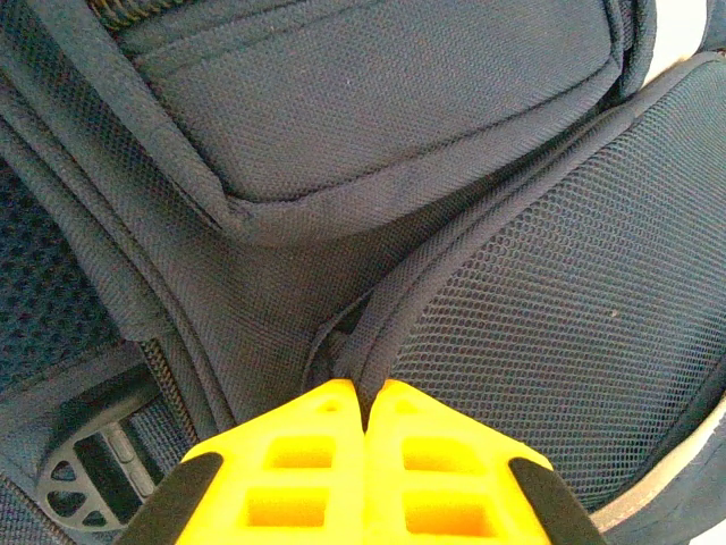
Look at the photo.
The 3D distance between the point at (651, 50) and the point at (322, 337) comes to 125 mm.
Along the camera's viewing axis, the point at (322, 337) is 106 mm out.
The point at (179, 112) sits 76 mm from the camera.
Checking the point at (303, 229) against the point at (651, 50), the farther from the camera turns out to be the point at (651, 50).
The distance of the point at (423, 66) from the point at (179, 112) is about 48 mm.
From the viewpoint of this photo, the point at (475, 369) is 107 mm away.
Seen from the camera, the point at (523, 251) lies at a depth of 108 mm.
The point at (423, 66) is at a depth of 90 mm.
